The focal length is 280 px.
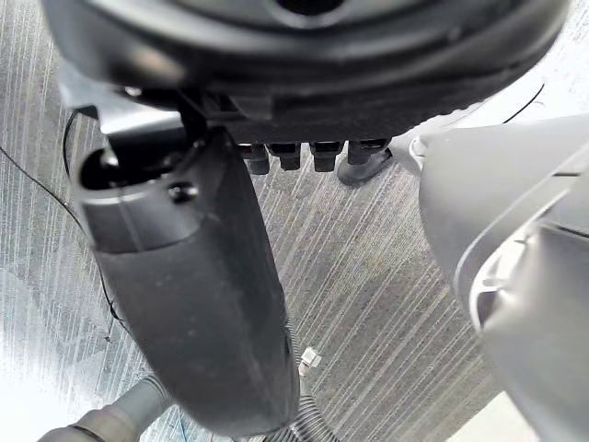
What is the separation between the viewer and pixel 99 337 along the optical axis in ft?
2.935

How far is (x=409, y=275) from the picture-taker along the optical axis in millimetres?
629

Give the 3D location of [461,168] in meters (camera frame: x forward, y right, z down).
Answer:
(0.141, 0.081, -0.028)

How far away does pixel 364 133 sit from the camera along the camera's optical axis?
0.079 metres

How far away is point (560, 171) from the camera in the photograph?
8.8 cm

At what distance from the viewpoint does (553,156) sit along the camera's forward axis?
0.317ft

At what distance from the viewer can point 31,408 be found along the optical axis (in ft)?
3.577

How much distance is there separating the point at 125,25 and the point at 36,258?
44.86 inches

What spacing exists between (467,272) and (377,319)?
24.76 inches

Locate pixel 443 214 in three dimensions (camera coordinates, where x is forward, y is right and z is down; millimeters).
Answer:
(130, 67, -5)

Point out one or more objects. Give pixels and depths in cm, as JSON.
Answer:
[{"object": "floor", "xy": [368, 275], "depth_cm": 64.9}]

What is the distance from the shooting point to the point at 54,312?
906 mm

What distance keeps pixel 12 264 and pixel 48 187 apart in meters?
0.348

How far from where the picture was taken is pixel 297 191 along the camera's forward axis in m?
0.629

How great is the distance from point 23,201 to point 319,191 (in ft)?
2.822

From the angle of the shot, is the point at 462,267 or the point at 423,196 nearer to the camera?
the point at 462,267

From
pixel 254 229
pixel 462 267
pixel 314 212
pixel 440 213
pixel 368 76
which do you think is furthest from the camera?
pixel 314 212

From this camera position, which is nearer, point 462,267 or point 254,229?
point 254,229
